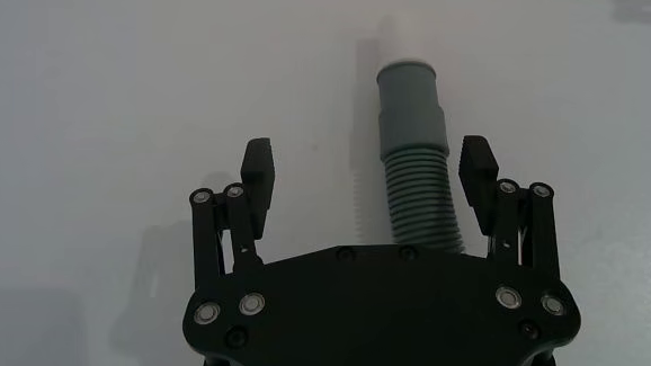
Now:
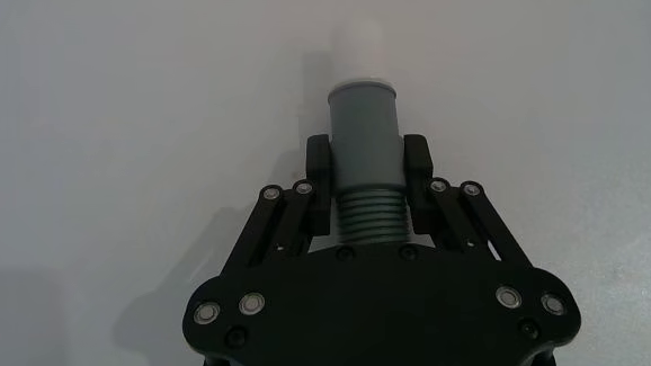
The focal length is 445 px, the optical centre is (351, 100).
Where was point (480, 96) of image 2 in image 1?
[477, 82]
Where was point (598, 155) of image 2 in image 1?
[584, 135]
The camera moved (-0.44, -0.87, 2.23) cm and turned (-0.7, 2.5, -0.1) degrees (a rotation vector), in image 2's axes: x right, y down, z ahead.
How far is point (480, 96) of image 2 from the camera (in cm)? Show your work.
Same point in image 1: (477, 82)
Lens distortion: small
With the camera's turn undone = (477, 82) rotated by (0.7, -2.5, 0.1) degrees = (456, 77)
Disparity in x = 456 - 480 = -24 px
Pixels from centre = 456 - 351 = 105 px
Depth = (focal length * move right - pixels from centre * move ahead) / disparity = (445 * (-0.44) - 105 * 2.23) / (-24) = (-195.8 - 234.15) / (-24) = -429.95 / (-24) = 17.9 cm
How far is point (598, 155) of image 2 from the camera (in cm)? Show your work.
Same point in image 1: (584, 135)
Lens distortion: small
With the camera's turn undone = (584, 135) rotated by (0.7, -2.5, 0.1) degrees = (560, 129)
Disparity in x = 560 - 598 = -38 px
Pixels from centre = 560 - 351 = 209 px
Depth = (focal length * move right - pixels from centre * move ahead) / disparity = (445 * (-0.44) - 209 * 2.23) / (-38) = (-195.8 - 466.07) / (-38) = -661.87 / (-38) = 17.4 cm
